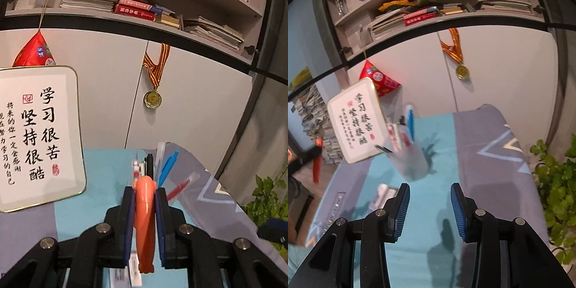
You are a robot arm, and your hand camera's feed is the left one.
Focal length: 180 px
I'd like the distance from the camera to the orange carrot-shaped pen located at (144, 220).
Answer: About 11 cm from the camera.
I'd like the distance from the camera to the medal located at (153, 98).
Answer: About 62 cm from the camera.
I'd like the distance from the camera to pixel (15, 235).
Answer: About 21 cm from the camera.
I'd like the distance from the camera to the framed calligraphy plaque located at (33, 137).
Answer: About 27 cm from the camera.
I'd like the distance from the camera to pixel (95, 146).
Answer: About 68 cm from the camera.
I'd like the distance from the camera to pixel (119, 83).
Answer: About 58 cm from the camera.
